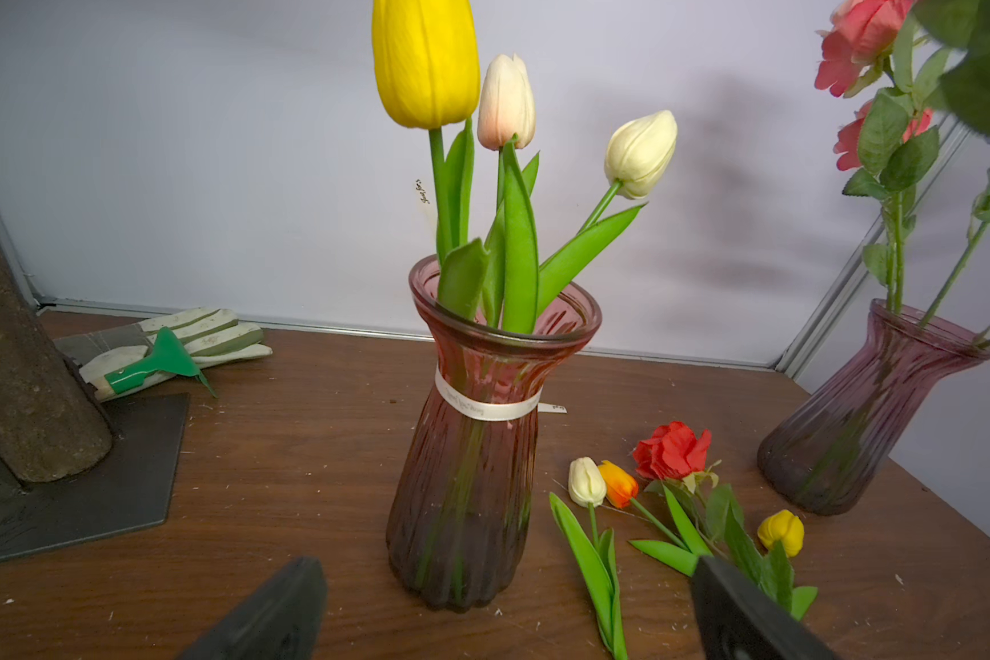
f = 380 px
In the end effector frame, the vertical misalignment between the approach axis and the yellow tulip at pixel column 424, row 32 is 11.4 cm up.
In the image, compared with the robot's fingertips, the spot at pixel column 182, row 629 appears lower.
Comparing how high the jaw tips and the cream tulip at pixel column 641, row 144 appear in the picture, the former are lower.
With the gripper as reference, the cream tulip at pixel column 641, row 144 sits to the right.
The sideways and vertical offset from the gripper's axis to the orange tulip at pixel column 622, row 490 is 11.7 cm right and 20.0 cm down.
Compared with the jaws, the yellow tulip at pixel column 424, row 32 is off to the left.
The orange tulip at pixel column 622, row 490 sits 37.6 cm from the camera.
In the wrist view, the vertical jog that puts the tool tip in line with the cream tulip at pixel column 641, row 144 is 8.5 cm up.
